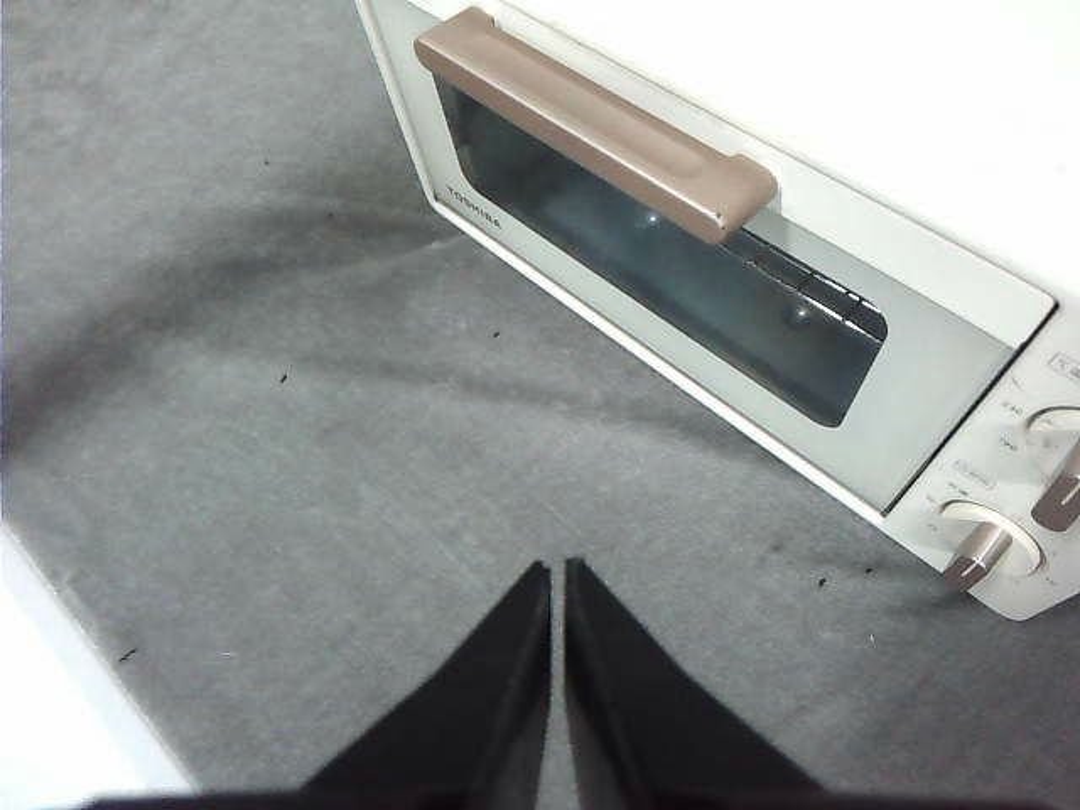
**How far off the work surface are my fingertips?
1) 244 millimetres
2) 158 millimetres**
1) 244 millimetres

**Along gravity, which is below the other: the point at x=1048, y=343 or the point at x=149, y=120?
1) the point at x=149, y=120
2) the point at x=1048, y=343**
1) the point at x=149, y=120

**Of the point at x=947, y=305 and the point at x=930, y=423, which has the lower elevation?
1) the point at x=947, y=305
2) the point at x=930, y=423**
2) the point at x=930, y=423

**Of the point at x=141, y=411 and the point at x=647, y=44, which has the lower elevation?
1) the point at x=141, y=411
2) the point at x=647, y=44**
1) the point at x=141, y=411

